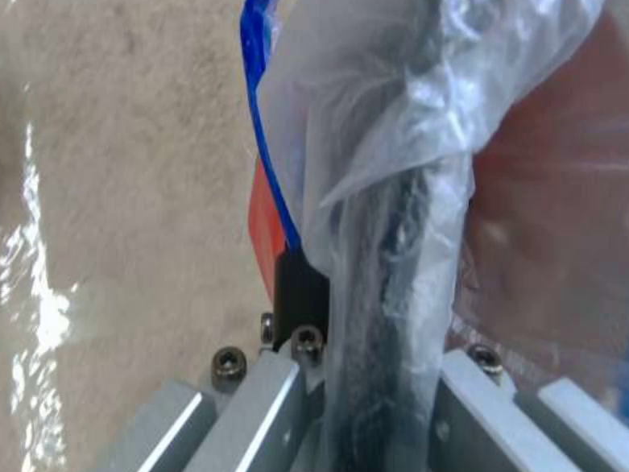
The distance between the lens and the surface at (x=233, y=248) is 44 cm.
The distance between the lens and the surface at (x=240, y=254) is 44 cm.
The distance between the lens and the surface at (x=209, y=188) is 44 cm.
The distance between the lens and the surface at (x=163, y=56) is 43 cm.
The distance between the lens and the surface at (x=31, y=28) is 38 cm.
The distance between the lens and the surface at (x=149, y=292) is 41 cm.
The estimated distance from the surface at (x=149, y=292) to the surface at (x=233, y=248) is 10 cm.
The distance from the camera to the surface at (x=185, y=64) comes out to 43 cm.
